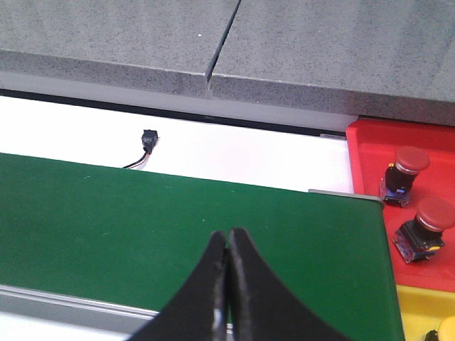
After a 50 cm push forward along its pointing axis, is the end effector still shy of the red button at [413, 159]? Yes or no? No.
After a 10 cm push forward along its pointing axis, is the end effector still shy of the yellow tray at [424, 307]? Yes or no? Yes.
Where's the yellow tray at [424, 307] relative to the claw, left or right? Hmm, right.
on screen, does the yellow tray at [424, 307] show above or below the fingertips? In the image, the yellow tray at [424, 307] is below the fingertips.
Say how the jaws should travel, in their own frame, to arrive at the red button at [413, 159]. In the tool frame, the offset from the fingertips to the red button at [413, 159] is 8.2 in to the right, 2.7 in down and 11.1 in forward.
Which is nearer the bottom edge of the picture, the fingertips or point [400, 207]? The fingertips are closer to the bottom edge than point [400, 207].
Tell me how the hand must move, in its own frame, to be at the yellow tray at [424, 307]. The gripper should go 7.6 in to the right, 7.4 in down and 7.2 in forward.
